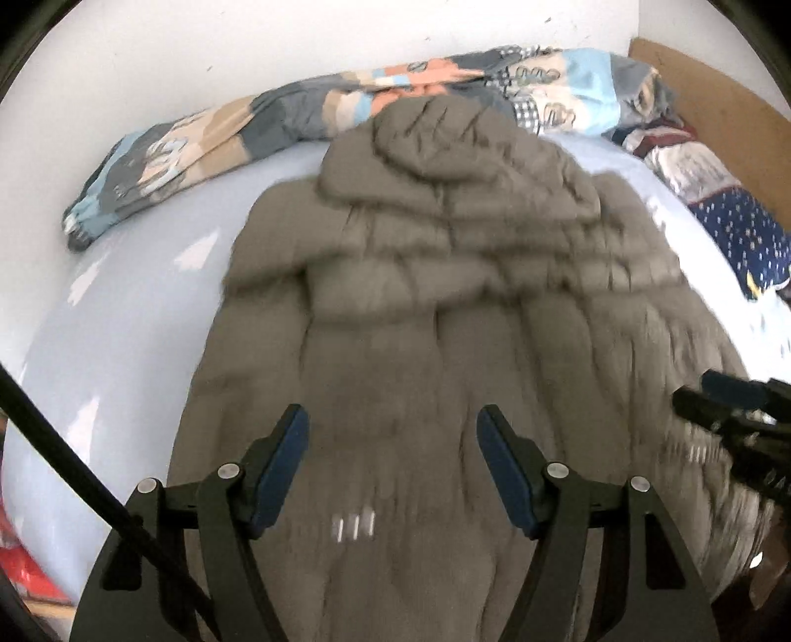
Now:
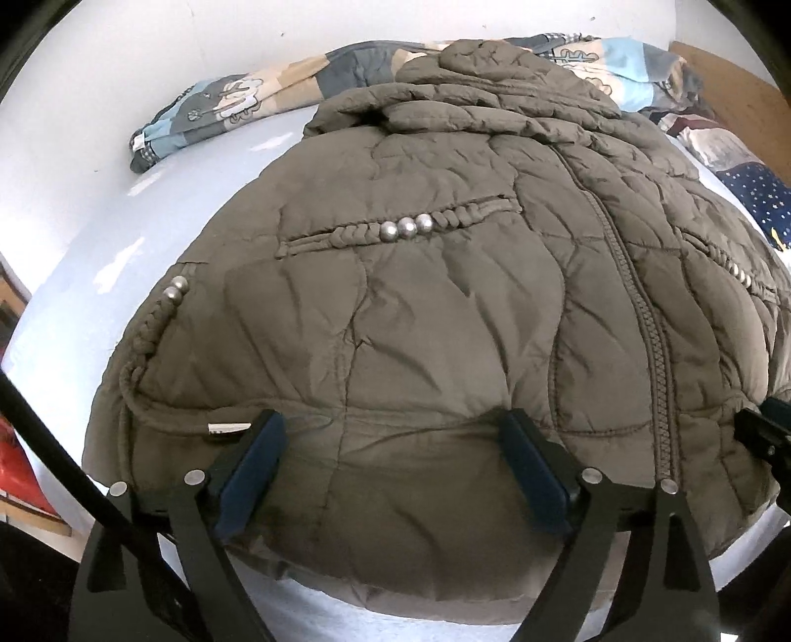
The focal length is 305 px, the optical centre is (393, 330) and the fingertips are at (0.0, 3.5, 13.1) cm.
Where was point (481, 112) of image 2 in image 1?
[427, 277]
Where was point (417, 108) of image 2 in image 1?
[347, 291]
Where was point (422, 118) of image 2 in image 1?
[353, 310]
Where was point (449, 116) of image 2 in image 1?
[387, 301]
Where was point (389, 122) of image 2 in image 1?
[316, 306]
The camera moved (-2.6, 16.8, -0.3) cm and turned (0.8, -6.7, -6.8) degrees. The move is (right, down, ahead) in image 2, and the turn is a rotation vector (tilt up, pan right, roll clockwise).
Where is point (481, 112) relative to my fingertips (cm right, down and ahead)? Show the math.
In image 1: (427, 277)
Lens distortion: too large to triangulate
Depth by eye: about 21.1 cm
Right of the camera: about 7.8 cm
Down from the camera: about -19.4 cm
Offset = (right, down, depth) - fingertips = (7.8, -19.4, 21.1) - (0.0, 3.5, 13.1) = (7.8, -22.9, 8.0) cm
Would closing now pinch that exact spot? no
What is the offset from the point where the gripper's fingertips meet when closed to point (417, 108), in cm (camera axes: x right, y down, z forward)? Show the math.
In image 1: (347, 291)
Lens distortion: too large to triangulate
Depth by eye: about 21.7 cm
Right of the camera: about 2.1 cm
Down from the camera: about -19.6 cm
Offset = (right, down, depth) - fingertips = (2.1, -19.6, 21.7) - (0.0, 3.5, 13.1) = (2.1, -23.1, 8.6) cm
Would closing now pinch that exact spot? no
